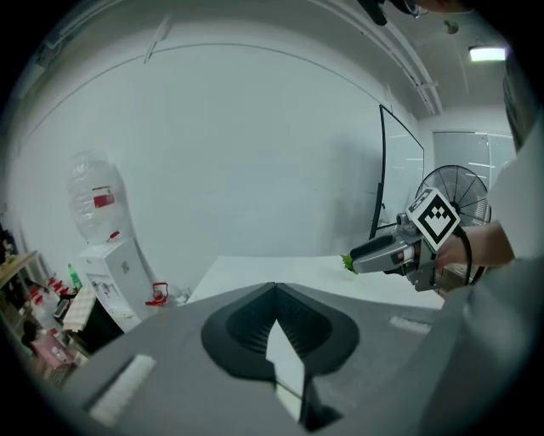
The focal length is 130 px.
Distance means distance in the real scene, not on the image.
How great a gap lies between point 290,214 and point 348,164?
2.063 ft

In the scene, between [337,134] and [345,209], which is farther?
[345,209]

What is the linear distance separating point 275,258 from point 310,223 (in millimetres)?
439

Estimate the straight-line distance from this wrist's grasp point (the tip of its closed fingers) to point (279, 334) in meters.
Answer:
0.259

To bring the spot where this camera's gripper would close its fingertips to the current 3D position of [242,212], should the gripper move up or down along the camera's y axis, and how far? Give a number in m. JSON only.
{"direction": "up", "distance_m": 0.085}

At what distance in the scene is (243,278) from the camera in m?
0.441

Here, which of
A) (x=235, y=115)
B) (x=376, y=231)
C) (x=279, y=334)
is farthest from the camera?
(x=376, y=231)

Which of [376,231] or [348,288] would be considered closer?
[348,288]

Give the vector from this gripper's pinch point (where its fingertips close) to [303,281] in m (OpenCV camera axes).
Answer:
(0.100, 0.175, 0.317)

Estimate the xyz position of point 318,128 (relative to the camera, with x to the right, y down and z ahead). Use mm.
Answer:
(307, -608, 739)

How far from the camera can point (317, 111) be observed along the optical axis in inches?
27.73

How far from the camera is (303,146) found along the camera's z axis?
74.5 cm

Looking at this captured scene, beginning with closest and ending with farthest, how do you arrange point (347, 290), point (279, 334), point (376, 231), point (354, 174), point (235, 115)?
point (279, 334)
point (347, 290)
point (235, 115)
point (376, 231)
point (354, 174)

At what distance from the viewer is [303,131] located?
71.9 cm

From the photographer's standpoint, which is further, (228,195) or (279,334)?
(228,195)

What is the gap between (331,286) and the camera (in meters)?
0.394

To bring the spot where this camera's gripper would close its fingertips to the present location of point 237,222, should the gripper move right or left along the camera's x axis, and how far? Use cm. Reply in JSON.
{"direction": "left", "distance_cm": 21.7}

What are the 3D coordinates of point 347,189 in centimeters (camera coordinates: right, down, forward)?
(59.7, -22.9, 93.5)

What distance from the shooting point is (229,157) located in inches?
25.23

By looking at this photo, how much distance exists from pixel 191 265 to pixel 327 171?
1.111 metres

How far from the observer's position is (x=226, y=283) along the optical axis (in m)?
0.406

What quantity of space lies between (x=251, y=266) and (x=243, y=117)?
0.772 m

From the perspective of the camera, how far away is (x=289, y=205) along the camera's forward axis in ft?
2.680

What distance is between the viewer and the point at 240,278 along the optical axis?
1.429 feet

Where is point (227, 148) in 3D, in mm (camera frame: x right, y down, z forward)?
(-246, -375, 623)

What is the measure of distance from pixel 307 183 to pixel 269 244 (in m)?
0.480

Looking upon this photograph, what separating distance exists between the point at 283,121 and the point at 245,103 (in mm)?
247
